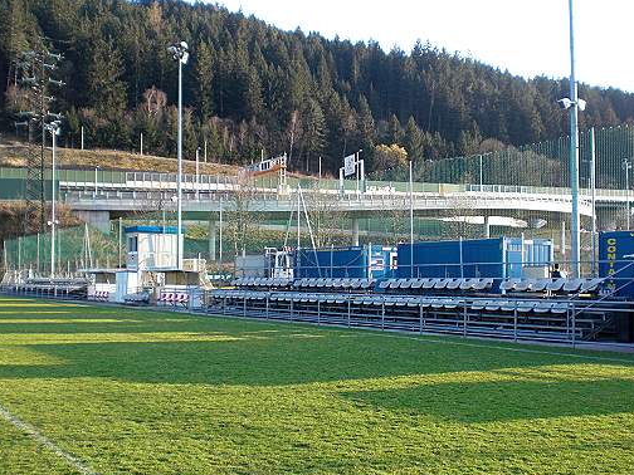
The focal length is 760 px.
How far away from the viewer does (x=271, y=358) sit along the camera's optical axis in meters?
16.5

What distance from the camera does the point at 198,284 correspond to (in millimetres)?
45146

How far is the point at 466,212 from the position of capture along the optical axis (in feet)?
192

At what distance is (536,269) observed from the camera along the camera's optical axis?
28.5 metres

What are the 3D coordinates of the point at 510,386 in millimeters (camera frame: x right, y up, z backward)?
(3190, -2463, -12466)

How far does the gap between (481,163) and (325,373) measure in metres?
45.6

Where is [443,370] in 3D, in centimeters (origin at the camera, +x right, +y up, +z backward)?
(243, -255, -1454)

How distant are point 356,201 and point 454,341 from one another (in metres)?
49.2

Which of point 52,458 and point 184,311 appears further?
point 184,311

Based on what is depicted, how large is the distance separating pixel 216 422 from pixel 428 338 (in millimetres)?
13147

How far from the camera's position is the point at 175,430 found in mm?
8870

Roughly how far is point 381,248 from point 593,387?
26.4 m

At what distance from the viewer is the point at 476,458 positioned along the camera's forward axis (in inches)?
299

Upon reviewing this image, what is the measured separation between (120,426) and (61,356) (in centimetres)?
809

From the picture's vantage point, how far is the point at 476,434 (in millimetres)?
8693

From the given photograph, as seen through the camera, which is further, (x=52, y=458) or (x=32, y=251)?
(x=32, y=251)

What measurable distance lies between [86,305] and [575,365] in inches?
1302

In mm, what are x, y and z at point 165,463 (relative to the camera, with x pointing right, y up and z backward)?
(-1464, -2181, -7343)

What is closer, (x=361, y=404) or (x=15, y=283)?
(x=361, y=404)

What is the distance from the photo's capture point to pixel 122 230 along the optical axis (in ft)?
233

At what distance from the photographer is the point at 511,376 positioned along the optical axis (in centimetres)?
1371

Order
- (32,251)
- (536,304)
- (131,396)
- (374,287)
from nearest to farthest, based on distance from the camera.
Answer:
(131,396)
(536,304)
(374,287)
(32,251)

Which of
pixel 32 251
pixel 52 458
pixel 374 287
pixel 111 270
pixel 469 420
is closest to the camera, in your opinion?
pixel 52 458
